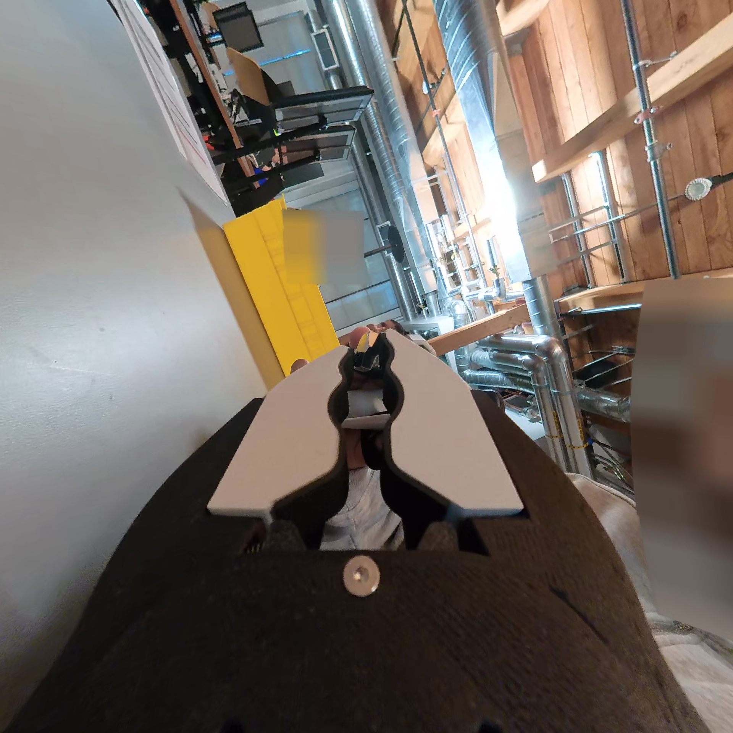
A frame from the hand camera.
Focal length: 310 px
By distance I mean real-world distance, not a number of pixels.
how far is it the spot at (322,113) to the spot at (93,20)
No need to be exact. Tell me briefly.
Somewhere around 0.9m.
Which is at less depth: the spot at (439,348) or the spot at (533,250)? Tell me briefly.
Should be the spot at (533,250).
How far apart are the spot at (439,348) and the spot at (59,312) in real space, point to point? No need to be exact. Answer in a sentence.
It comes to 3.2m.
Quick one: the spot at (527,350) or the spot at (59,312), which is farther out from the camera? Answer in a sentence.
The spot at (527,350) is the farther one.
So how far away from us is the spot at (93,20) in this picture? No need to be exact. Answer in a sentence.
The depth is 0.3m.
Work out how far the spot at (322,113) is from the camera's viewpoint. No need to be exact. Tell me briefly.
1.0m or so.
I want to know how far the spot at (491,260) is from the camera. No need to be exact. Answer in a sentence.
I'd say 3.1m.
